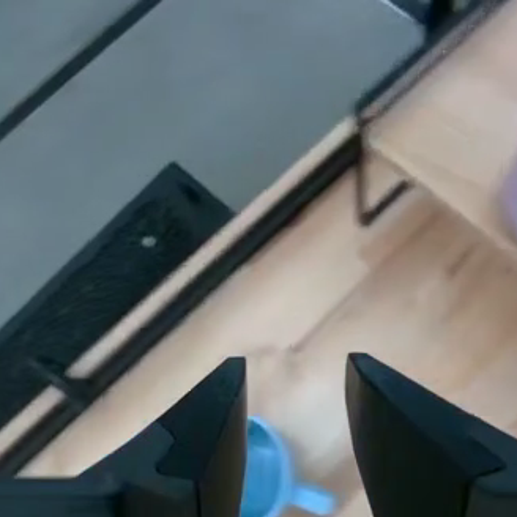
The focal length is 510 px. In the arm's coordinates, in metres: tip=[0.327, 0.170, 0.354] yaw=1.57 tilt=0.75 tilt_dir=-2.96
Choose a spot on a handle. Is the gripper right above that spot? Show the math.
Handle: at (312, 498)
Spot straight below the gripper: (332, 467)
Gap right in the image ≈ -0.014 m
Gap up in the image ≈ -0.025 m
Image right, in the arm's axes = (cos(yaw), sin(yaw)) = (cos(1.57), sin(1.57)) = (0.001, 1.000)
Image up, in the arm's axes = (-sin(yaw), cos(yaw)) = (-1.000, 0.001)
Move = gap right × image right + gap up × image up = -0.014 × (0.001, 1.000) + (-0.025) × (-1.000, 0.001) = (0.025, -0.014) m
Goal = tip + move = (0.327, 0.170) + (0.025, -0.014) = (0.352, 0.156) m
Distance to move = √(0.025² + (-0.014)²) = 0.029 m
Lined up (within 0.02 m)? 0.029 ≥ 0.02, so no
